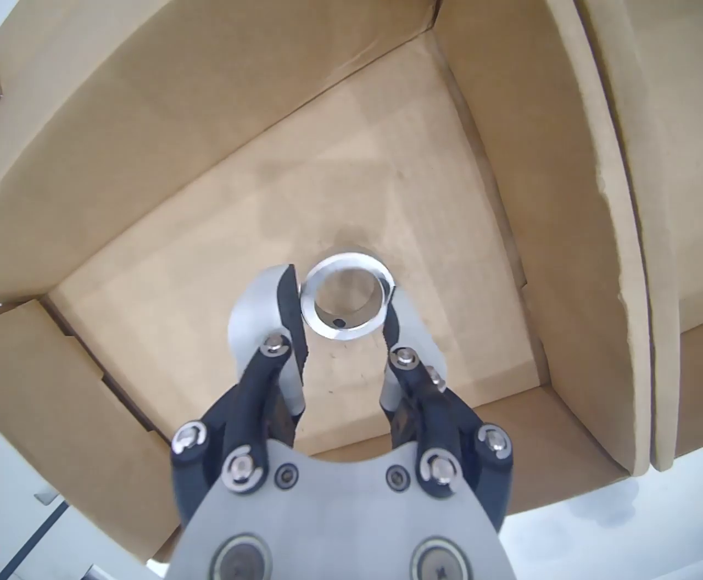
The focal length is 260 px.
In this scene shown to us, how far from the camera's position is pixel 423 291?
0.484ft

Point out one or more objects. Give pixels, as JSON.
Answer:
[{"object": "metal ring", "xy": [346, 299]}]

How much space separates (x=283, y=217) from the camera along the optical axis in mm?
142

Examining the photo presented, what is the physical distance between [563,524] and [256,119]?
0.384 m

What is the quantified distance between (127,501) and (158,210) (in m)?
0.210

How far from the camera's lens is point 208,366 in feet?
0.595

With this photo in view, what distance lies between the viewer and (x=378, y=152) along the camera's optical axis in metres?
0.126

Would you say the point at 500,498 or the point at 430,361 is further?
the point at 430,361

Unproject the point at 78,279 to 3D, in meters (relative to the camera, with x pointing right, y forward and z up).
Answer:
(-0.181, 0.169, 0.010)

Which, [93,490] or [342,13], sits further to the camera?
[93,490]

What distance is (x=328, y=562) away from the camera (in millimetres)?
46

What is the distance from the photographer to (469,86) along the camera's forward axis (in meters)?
0.102

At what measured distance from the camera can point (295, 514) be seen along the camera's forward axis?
0.172ft

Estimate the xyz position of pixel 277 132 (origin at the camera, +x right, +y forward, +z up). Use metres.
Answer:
(-0.032, 0.128, 0.080)

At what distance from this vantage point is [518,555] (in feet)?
0.728

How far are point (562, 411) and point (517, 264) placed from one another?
89 millimetres

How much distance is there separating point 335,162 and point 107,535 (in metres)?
0.286

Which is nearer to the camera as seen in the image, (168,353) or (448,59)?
(448,59)
